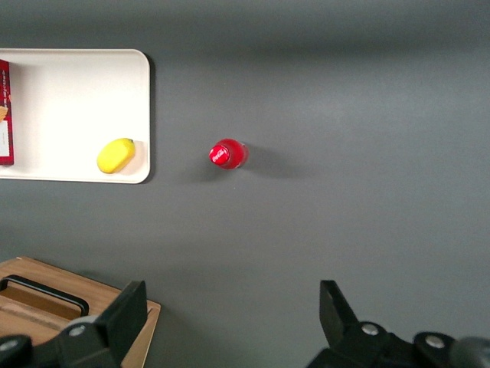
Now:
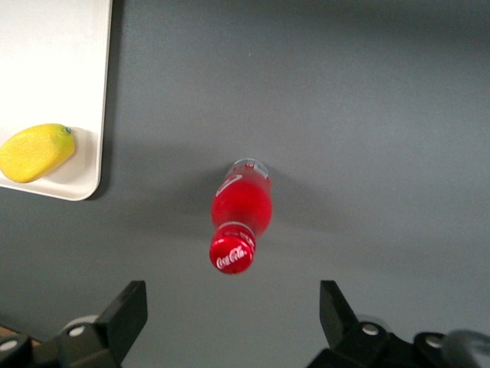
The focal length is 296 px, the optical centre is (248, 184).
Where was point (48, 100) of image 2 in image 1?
[119, 128]
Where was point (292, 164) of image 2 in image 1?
[260, 139]
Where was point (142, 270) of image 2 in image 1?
[180, 224]
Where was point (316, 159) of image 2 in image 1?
[273, 134]
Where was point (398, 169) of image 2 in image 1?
[323, 131]
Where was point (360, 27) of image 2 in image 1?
[281, 58]
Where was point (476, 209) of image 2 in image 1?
[378, 147]
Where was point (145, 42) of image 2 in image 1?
[168, 87]
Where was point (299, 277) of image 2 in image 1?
[279, 212]
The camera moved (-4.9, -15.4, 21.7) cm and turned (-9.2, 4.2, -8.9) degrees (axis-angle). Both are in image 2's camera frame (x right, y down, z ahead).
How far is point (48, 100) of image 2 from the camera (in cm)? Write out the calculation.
Match in image 1: (119, 128)
Lens distortion: small
Corrected for the turn = (119, 128) rotated by (9.2, -4.2, 8.9) degrees = (100, 51)
Shift in x = 100 − 48 = 52 px
Pixels from centre = 100 − 248 = -148 px
Depth = (focal length × move right − pixels from centre × move ahead) / shift = (296 × (-4.9) − (-148) × 21.7) / 52 = (-1450.4 − (-3211.6)) / 52 = 1761.2 / 52 = 33.9 cm
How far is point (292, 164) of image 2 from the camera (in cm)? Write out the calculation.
Match in image 1: (260, 139)
Lens distortion: small
Corrected for the turn = (260, 139) rotated by (9.2, -4.2, 8.9) degrees = (249, 90)
Shift in y = 90 − 164 = -74 px
Pixels from centre = 90 − 184 = -94 px
Depth = (focal length × move down − pixels from centre × move ahead) / shift = (296 × (-15.4) − (-94) × 21.7) / (-74) = (-4558.4 − (-2039.8)) / (-74) = -2518.6 / (-74) = 34.0 cm
